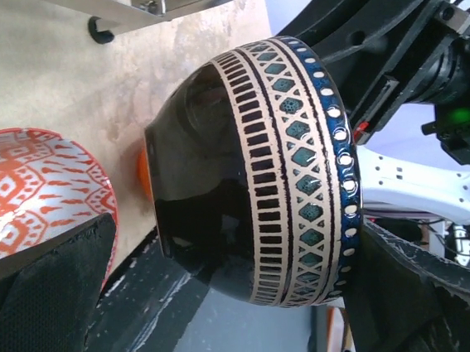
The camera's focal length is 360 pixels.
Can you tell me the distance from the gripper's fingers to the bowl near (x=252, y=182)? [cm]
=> 4.4
